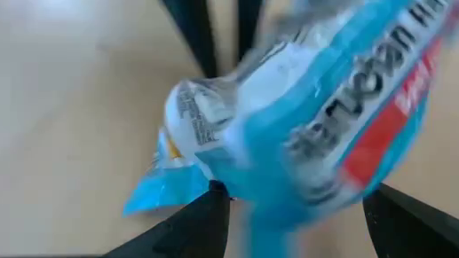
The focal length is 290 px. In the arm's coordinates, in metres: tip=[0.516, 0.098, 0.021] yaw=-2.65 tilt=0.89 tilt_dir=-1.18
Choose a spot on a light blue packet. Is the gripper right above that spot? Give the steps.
Light blue packet: at (337, 115)
Spot straight below the gripper: (292, 199)
Offset right in the image ≈ 0.004 m
Offset up in the image ≈ 0.009 m
Image right, in the arm's axes = (cos(yaw), sin(yaw)) = (cos(-2.65), sin(-2.65)) = (-0.882, -0.472)
Image up, in the arm's axes = (-sin(yaw), cos(yaw)) = (0.472, -0.882)
Move = offset right · image right + offset up · image up = 0.004 · (-0.882, -0.472) + 0.009 · (0.472, -0.882) = (0.001, -0.010) m
New position = tip + move = (0.516, 0.098) + (0.001, -0.010) = (0.517, 0.088) m
Length of the move = √(0.001² + (-0.010)²) = 0.010 m
Lined up (within 0.02 m)? 0.010 < 0.02, so yes
